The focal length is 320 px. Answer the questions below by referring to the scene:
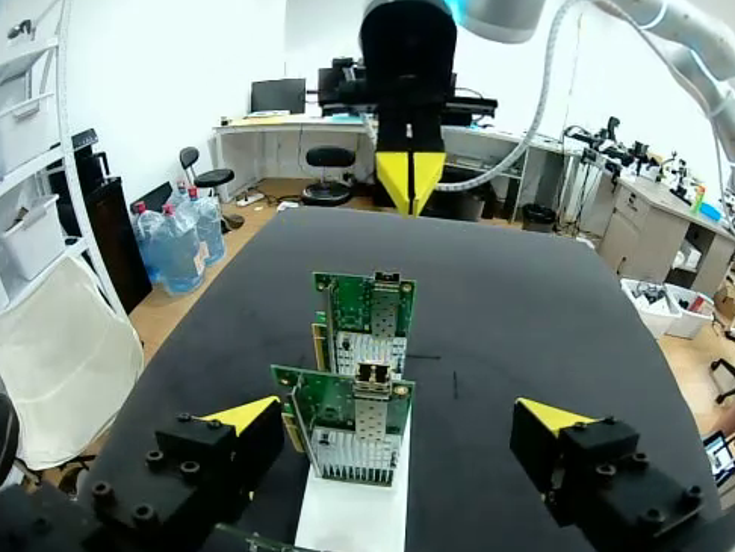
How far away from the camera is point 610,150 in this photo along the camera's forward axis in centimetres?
146.2

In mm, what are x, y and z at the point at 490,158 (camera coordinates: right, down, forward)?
(1062, -1050, 2514)

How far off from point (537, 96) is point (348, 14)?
1.879 m

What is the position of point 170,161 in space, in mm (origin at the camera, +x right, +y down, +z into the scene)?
(-1520, -877, 1978)

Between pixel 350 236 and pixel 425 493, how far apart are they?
43.5cm

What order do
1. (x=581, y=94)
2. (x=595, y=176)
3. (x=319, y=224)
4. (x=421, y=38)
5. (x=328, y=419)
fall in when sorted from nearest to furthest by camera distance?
(x=328, y=419), (x=421, y=38), (x=319, y=224), (x=595, y=176), (x=581, y=94)

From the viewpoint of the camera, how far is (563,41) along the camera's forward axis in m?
1.837

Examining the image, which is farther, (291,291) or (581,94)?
(581,94)

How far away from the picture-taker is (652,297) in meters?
1.316

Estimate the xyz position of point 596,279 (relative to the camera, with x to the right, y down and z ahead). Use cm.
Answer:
(41.6, 0.2, 47.3)

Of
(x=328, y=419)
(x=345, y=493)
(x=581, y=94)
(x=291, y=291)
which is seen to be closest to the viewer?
(x=328, y=419)

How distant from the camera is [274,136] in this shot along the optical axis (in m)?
3.019

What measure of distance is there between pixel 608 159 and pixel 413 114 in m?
2.165

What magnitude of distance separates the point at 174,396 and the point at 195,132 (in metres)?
2.597

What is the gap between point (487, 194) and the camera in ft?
8.395

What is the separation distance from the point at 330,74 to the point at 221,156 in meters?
1.190

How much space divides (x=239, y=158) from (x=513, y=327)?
3095 mm

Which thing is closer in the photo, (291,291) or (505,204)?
(291,291)

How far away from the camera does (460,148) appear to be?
254.6 cm

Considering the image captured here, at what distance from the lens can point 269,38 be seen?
245.8 cm

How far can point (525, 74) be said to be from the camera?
212.6 cm

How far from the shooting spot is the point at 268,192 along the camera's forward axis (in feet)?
9.635

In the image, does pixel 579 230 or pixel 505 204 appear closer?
pixel 579 230
